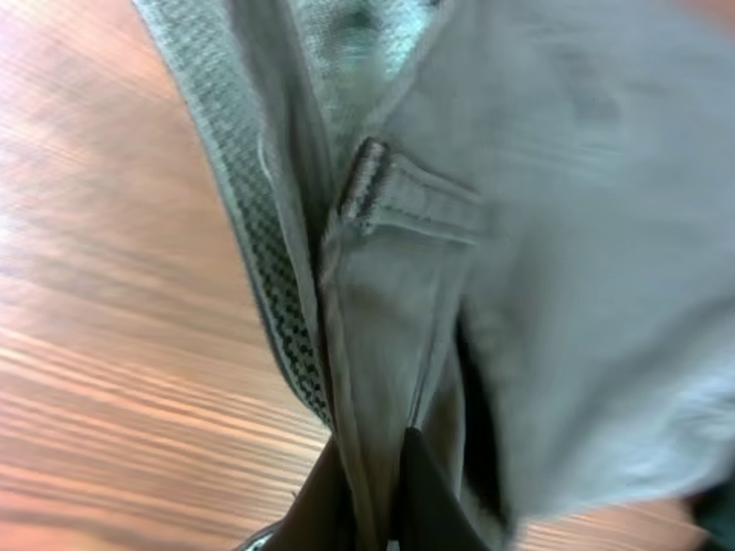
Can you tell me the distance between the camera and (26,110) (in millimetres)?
177

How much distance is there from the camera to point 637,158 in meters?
0.26

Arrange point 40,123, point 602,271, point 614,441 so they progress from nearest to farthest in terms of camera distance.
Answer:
point 40,123 → point 602,271 → point 614,441

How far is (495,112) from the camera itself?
221mm

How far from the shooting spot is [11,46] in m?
0.17

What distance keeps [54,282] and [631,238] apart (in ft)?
0.98

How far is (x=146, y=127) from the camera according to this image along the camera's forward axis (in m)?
0.19

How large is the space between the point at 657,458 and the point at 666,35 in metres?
0.35

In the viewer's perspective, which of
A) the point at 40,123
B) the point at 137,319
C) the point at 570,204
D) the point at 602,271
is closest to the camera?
the point at 40,123

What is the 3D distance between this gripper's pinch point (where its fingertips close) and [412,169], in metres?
0.15

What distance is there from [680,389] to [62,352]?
0.42 meters

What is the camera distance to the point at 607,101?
233mm

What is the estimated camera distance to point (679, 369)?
369mm

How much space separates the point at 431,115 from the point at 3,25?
15.4 centimetres

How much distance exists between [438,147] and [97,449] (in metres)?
0.23

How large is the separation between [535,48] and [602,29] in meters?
0.03

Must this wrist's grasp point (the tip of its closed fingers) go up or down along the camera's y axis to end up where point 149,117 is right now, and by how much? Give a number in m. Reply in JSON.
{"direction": "up", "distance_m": 0.094}

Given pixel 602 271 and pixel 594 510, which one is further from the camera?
pixel 594 510

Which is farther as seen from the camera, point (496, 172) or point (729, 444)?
point (729, 444)

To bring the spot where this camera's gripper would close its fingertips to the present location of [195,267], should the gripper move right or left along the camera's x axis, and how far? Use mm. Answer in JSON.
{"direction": "left", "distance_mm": 79}

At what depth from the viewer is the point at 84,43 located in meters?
0.17

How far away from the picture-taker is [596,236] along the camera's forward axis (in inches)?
11.11

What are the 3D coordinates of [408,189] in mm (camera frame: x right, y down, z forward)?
(19, -39, 226)

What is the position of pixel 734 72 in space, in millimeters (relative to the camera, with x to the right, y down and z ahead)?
(186, -103, 244)

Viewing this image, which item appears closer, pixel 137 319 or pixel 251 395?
pixel 137 319

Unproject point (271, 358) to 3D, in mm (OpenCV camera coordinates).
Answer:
(-50, 44, 262)

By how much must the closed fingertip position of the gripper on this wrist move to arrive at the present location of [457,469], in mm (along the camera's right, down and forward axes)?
(62, 104, 257)
